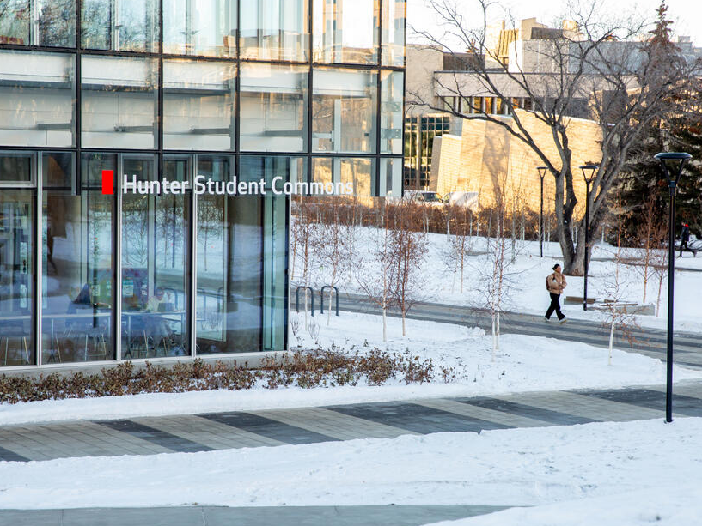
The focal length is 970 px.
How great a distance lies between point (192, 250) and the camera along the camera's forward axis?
17455 mm

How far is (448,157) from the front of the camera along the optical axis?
7862cm

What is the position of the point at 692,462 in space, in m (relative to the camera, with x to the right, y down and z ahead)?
(4.05, 2.37, 11.50)

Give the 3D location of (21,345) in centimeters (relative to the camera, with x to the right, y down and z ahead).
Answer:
(-546, 136, 1615)

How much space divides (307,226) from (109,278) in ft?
71.7

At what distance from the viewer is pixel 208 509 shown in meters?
9.71

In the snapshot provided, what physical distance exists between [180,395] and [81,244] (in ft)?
10.7

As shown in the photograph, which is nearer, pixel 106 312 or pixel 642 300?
pixel 106 312

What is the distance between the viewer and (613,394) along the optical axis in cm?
1715

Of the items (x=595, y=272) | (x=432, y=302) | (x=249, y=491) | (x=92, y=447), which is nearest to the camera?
(x=249, y=491)

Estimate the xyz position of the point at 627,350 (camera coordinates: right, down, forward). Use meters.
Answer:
(6.65, 2.10, 23.30)

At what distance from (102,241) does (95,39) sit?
11.2ft

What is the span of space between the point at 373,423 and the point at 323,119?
6.02 meters

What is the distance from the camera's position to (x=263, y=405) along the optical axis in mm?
15566

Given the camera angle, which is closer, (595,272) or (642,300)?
(642,300)

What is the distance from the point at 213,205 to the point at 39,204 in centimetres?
306

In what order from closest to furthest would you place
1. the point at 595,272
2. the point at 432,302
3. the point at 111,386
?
the point at 111,386
the point at 432,302
the point at 595,272

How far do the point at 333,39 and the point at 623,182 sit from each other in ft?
141

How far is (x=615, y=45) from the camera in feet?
133

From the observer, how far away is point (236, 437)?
43.9 feet

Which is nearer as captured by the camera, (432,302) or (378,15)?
(378,15)

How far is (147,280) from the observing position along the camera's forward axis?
17196mm

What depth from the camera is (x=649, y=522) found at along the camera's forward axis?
26.1ft
